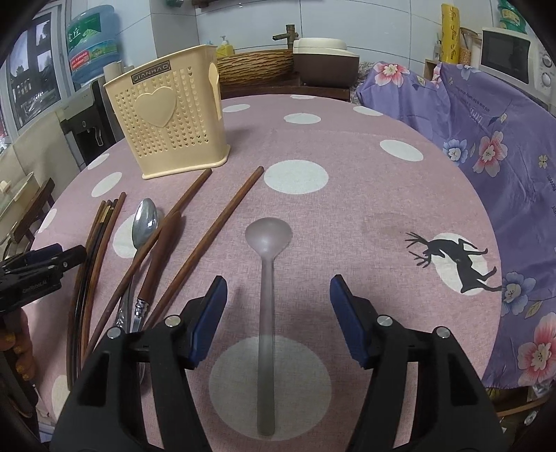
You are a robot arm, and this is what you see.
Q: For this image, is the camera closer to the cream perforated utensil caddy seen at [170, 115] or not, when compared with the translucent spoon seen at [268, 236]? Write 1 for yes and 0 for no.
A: 0
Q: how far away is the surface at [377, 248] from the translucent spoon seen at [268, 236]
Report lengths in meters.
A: 0.09 meters
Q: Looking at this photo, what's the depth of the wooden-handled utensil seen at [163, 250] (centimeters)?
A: 16 centimeters
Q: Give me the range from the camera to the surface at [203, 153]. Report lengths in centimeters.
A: 25 centimeters
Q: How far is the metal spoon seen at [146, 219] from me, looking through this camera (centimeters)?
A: 18 centimeters
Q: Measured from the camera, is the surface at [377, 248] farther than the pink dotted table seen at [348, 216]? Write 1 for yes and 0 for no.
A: 0
